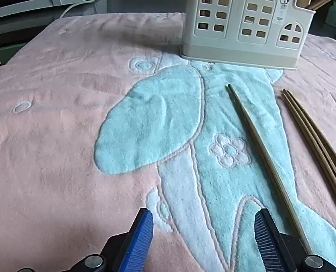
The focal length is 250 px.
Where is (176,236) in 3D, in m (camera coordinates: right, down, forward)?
(0.004, 0.067, 0.155)

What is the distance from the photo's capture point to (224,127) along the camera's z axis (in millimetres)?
238

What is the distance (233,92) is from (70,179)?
0.202 meters

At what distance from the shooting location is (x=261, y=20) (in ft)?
0.991

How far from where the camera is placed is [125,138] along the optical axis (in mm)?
222

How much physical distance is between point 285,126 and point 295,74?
0.152m

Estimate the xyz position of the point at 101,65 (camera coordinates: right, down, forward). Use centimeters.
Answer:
(-9.5, -9.8, 32.5)

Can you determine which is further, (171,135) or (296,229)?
(171,135)

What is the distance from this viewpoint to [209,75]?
314 millimetres

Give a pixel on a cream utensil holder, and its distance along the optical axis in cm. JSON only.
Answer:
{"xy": [243, 18], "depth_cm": 30.1}

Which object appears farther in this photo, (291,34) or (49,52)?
(49,52)

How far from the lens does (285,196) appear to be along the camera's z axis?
177 mm

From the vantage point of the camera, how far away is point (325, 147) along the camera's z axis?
0.223 m

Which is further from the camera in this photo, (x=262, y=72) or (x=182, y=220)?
(x=262, y=72)

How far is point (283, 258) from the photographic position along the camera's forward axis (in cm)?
6.8

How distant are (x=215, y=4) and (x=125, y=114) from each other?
0.627ft

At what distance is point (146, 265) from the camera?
13.8 cm

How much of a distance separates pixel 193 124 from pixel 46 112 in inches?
6.30
